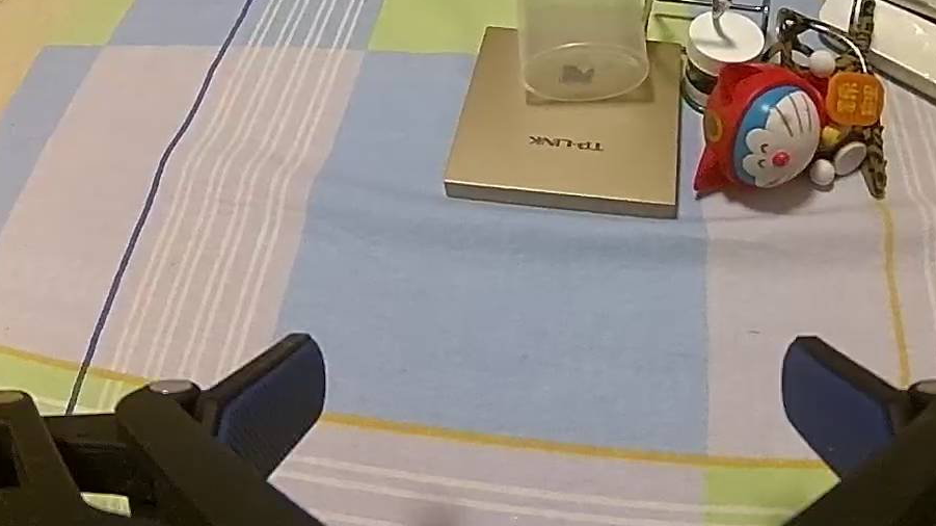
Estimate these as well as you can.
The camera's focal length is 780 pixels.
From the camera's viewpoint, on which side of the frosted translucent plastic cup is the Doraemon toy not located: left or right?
left

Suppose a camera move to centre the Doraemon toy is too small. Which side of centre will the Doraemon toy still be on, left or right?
right

